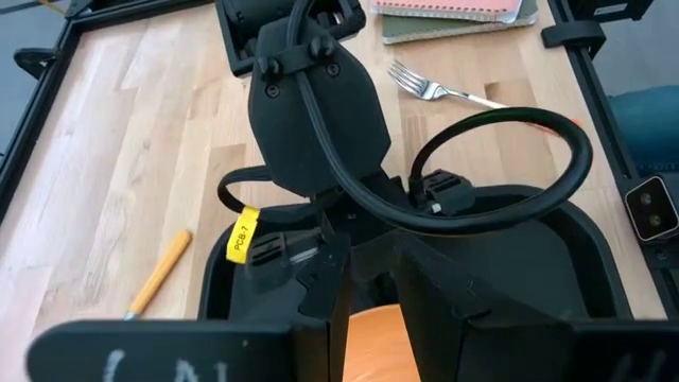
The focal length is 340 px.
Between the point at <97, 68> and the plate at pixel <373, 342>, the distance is sixty centimetres.
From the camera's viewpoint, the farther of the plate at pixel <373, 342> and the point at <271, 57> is the plate at pixel <373, 342>.
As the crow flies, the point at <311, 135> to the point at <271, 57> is four centimetres.
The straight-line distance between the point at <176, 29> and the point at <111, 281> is forty centimetres.
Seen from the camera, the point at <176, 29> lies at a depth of fifty-five centimetres.
